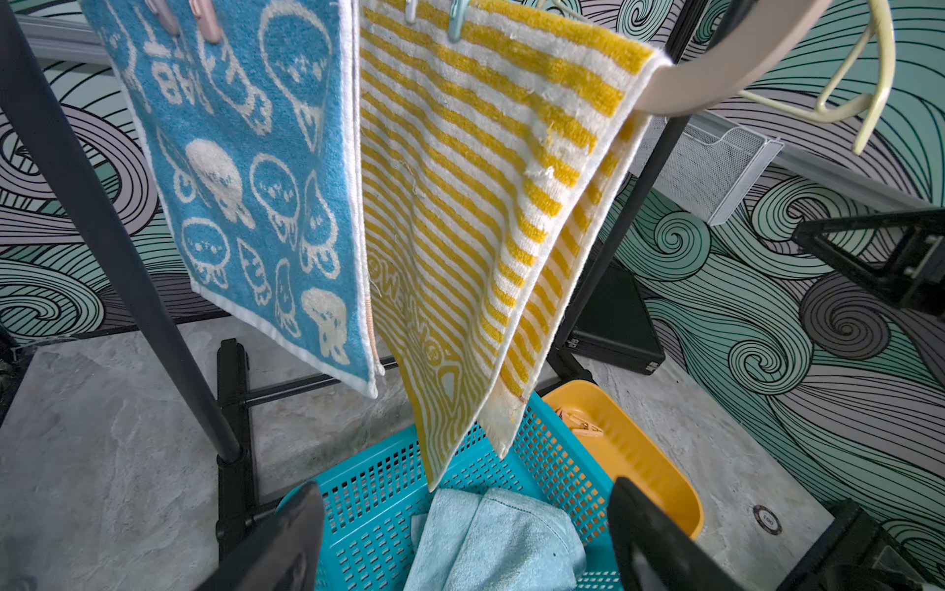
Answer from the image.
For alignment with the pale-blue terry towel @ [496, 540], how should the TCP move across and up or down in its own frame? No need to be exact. The sideways and vertical offset from the gripper's axis to the pale-blue terry towel @ [496, 540] is 0.04 m right and 0.33 m down.
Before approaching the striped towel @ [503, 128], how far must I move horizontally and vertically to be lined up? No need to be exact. 0.02 m right and 0.09 m up in the end effector's frame.
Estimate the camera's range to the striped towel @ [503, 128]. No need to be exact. Around 0.18 m.
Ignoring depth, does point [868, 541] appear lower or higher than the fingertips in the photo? In the photo, point [868, 541] appears lower than the fingertips.
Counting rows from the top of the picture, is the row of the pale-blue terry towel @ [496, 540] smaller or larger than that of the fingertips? The row number is larger for the pale-blue terry towel @ [496, 540].
